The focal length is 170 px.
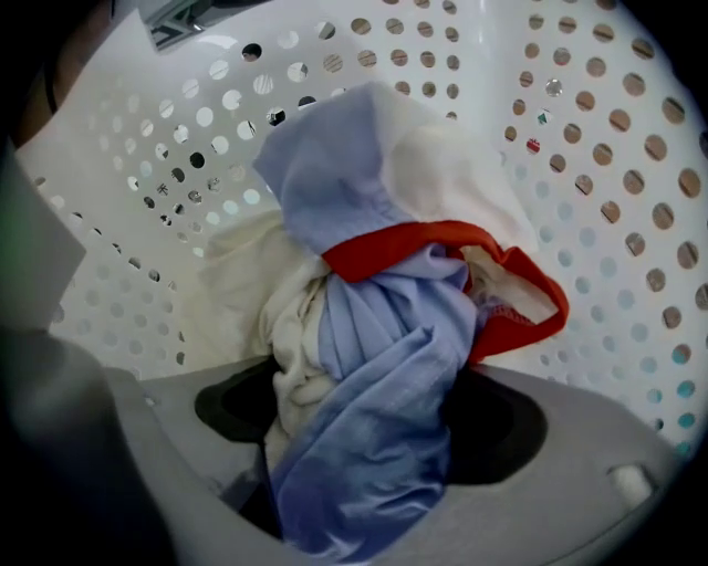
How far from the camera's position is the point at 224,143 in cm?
6.0

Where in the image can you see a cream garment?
(249, 276)
